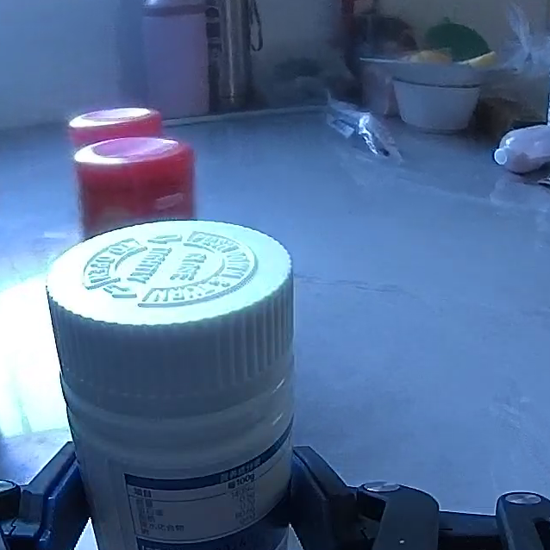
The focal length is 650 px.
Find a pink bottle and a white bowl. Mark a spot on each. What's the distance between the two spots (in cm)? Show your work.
Pink bottle: at (172, 15), depth ≈ 77.5 cm
White bowl: at (427, 105), depth ≈ 72.7 cm
Gap across the image ≈ 33.6 cm
Depth gap = 77.5 − 72.7 = 4.8 cm
Total distance = √(gap across the image² + depth gap²) = √(33.6² + 4.8²) = 33.9 cm
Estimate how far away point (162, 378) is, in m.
0.103
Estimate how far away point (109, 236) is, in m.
0.128
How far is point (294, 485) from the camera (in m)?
0.128
